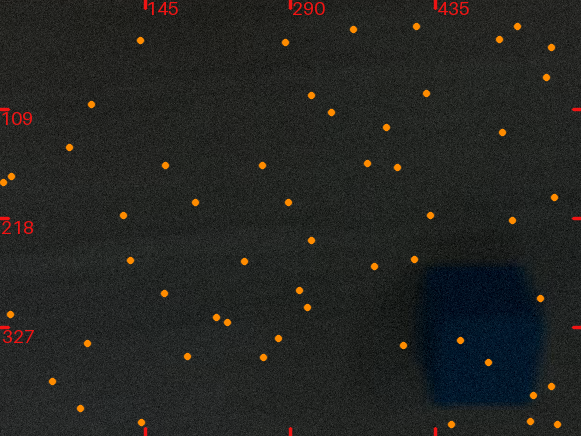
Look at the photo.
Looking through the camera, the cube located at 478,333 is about 10.5 inches away.
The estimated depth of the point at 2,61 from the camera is 10.1 inches.
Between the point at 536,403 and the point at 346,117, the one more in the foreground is the point at 346,117.
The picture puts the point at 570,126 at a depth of 10.8 inches.
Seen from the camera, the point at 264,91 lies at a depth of 10.4 inches.
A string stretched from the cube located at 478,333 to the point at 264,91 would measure 3.0 inches.
